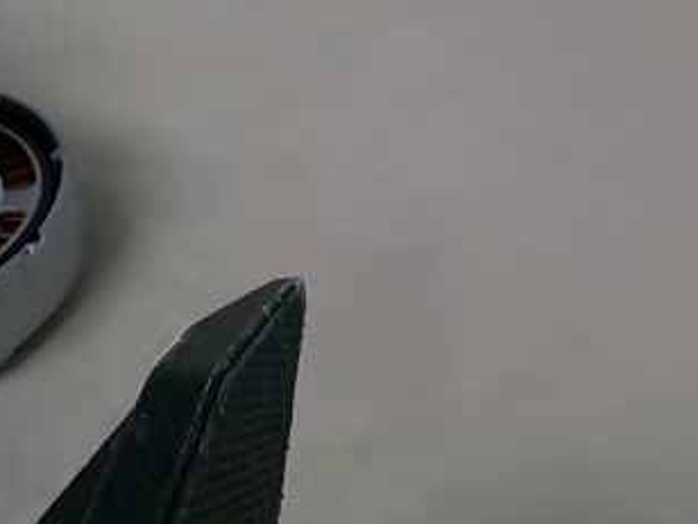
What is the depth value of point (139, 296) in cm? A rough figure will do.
Around 23 cm.
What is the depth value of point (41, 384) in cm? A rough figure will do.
Around 22 cm.
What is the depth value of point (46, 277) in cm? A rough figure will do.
Around 22 cm.
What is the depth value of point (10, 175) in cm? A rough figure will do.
Around 22 cm.
